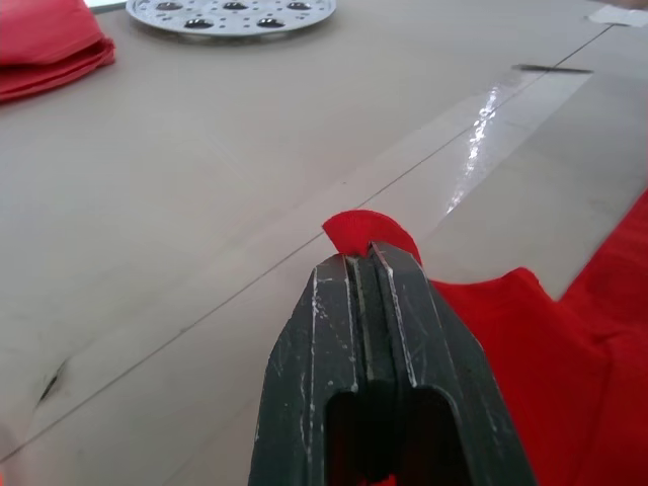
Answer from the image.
Between point (372, 319) and point (475, 264), which is at greater depth?
Point (475, 264)
Between point (67, 395) and point (589, 24), which is at greater depth?
Point (589, 24)
Between point (232, 286) and point (630, 45), which is at greater depth?
Point (630, 45)
Distance of point (5, 405) relative to point (67, 395)? A rough figure will do.
2 cm
How far does point (630, 45) sit from point (232, 286)? A rough figure will do.
43 cm
What's the depth to point (5, 405)? A rough figure will do.
12 cm
